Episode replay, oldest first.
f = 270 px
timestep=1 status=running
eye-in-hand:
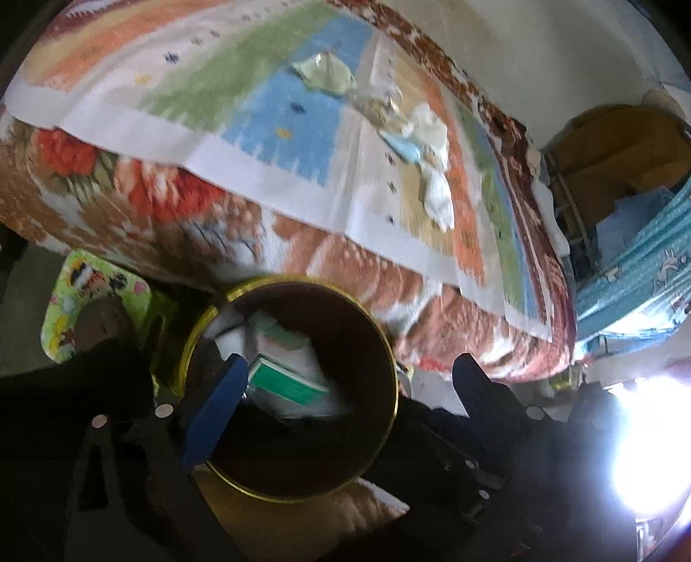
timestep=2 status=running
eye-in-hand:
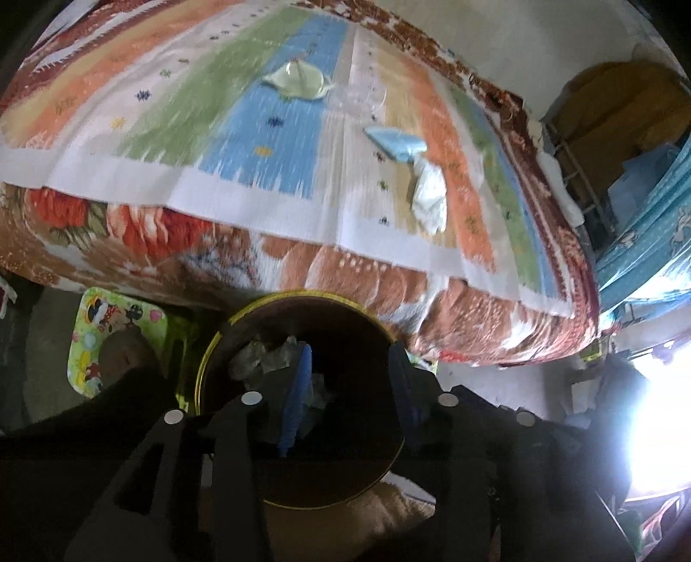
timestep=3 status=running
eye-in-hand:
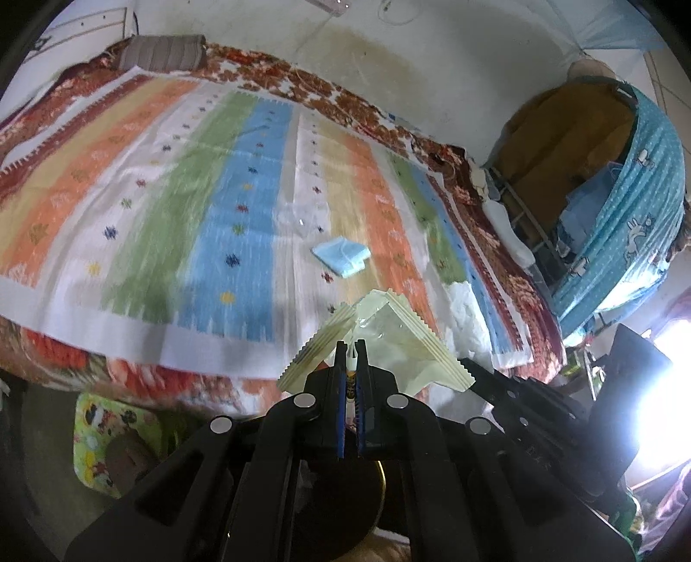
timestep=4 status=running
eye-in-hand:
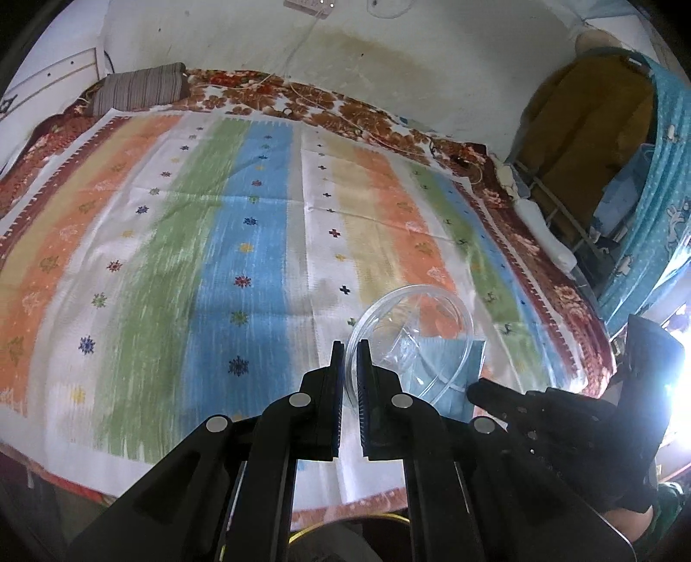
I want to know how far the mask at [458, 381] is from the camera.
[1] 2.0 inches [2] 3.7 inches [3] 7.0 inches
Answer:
3
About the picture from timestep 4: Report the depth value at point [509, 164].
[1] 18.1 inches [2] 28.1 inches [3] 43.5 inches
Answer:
3
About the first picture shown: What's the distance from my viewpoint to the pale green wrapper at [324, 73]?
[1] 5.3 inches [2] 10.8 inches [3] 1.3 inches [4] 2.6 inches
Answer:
2
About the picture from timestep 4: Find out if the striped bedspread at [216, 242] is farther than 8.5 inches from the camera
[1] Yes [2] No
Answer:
1
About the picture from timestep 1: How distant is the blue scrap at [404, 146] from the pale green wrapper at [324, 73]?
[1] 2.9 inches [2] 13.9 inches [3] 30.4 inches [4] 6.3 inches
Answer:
4
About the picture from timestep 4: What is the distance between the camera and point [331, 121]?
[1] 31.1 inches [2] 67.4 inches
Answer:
1
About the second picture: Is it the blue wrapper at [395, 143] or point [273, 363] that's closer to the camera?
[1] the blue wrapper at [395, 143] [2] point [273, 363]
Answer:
1
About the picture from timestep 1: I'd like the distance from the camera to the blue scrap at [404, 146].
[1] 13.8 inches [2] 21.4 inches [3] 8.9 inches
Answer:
1
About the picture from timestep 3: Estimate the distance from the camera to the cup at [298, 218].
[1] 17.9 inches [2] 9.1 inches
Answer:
1
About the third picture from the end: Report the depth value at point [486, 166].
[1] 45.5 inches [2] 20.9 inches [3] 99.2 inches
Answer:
2
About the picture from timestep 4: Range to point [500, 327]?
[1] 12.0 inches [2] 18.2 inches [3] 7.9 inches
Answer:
2
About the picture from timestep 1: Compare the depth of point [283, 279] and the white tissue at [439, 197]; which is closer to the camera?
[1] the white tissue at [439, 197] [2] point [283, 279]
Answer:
2
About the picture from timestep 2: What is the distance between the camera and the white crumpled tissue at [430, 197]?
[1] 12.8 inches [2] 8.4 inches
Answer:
1
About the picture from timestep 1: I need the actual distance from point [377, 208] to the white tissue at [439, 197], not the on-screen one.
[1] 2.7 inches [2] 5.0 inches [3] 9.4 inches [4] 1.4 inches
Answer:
2
